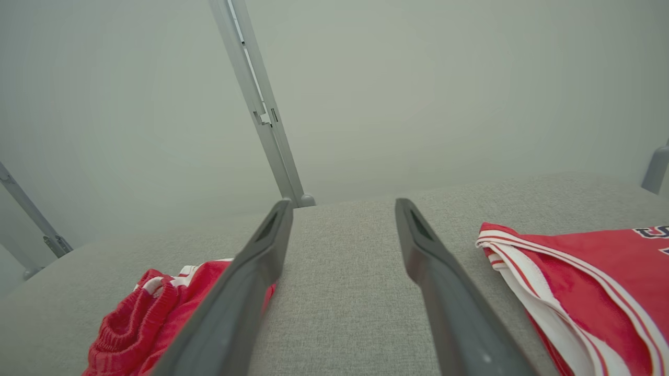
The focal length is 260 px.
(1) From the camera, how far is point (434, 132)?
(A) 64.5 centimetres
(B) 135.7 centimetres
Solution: (A) 64.5 centimetres
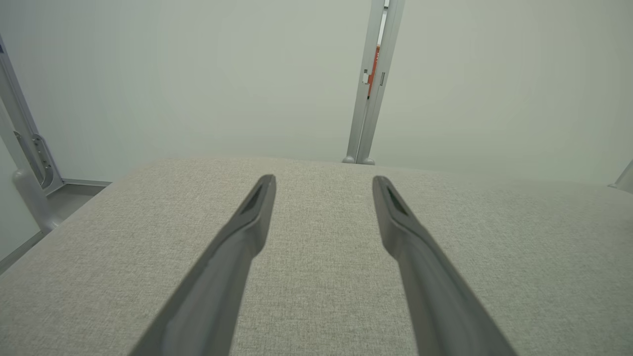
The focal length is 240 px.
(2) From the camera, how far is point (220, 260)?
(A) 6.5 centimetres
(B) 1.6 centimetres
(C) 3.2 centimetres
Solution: (A) 6.5 centimetres
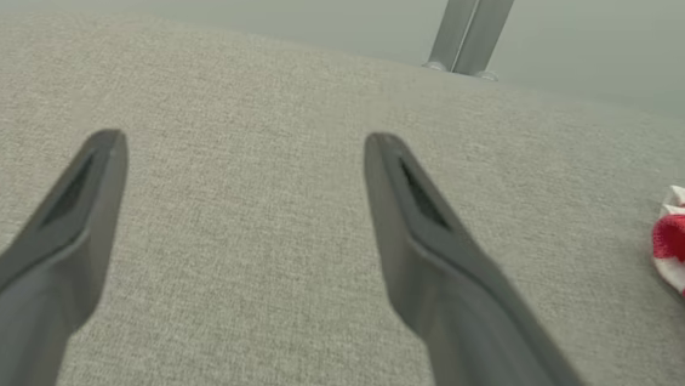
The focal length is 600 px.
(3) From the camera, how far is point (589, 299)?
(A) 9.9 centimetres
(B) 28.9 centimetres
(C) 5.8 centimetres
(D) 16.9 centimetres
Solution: (B) 28.9 centimetres
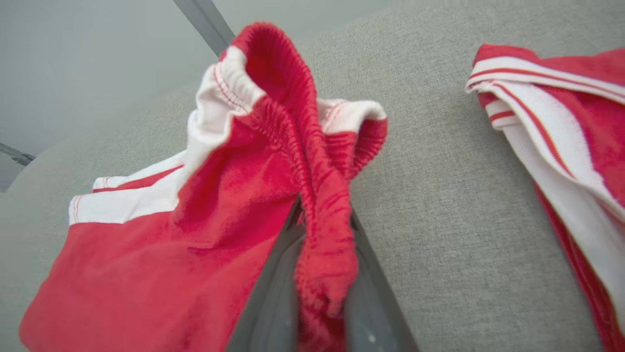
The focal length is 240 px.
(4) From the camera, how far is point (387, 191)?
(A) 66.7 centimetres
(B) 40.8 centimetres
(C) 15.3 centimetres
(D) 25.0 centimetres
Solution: (C) 15.3 centimetres
